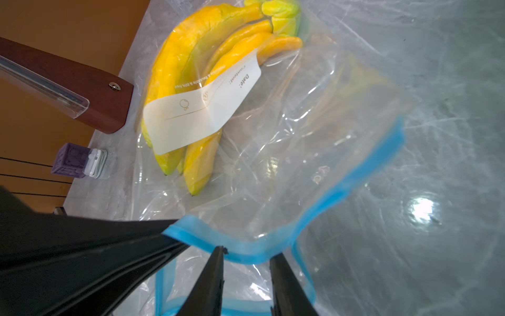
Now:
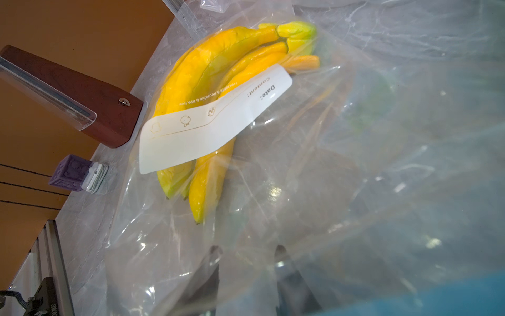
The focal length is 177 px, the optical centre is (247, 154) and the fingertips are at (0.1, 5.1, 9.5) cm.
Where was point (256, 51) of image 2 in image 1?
[242, 29]
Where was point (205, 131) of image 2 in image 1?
[203, 115]
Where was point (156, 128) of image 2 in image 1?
[159, 112]
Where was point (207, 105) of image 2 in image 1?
[201, 89]
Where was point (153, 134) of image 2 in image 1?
[156, 117]
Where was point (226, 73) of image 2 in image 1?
[214, 52]
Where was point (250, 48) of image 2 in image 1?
[236, 26]
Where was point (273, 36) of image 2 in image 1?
[258, 14]
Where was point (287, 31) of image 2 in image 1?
[270, 9]
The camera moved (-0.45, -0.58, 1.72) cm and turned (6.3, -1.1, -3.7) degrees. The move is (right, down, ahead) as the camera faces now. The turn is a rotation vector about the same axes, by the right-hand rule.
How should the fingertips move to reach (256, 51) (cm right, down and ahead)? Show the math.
Same point in image 1: (242, 29)
Lens distortion: small
Without the rotation = (242, 29) rotated by (-6.3, 1.1, 3.7) degrees = (253, 56)
Disparity in y = 56 − 51 = 5 px, too small to triangulate
Estimated depth ≈ 21.2 cm
Right of the camera ≈ 1.1 cm
Down from the camera ≈ -11.5 cm
Offset = (right, down, depth) − fingertips = (1.1, -11.5, 21.2) − (0.1, 5.1, 9.5) = (1.0, -16.6, 11.7) cm
Would the fingertips close on that exact spot? no
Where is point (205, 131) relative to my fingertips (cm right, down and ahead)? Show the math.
Same point in image 1: (203, 115)
Lens distortion: small
Without the rotation = (203, 115) rotated by (-6.3, 1.1, 3.7) degrees = (209, 133)
Disparity in x = 209 − 205 = 4 px, too small to triangulate
Estimated depth ≈ 17.2 cm
Right of the camera ≈ -4.0 cm
Down from the camera ≈ -2.1 cm
Offset = (right, down, depth) − fingertips = (-4.0, -2.1, 17.2) − (0.1, 5.1, 9.5) = (-4.1, -7.2, 7.7) cm
Would the fingertips close on that exact spot? no
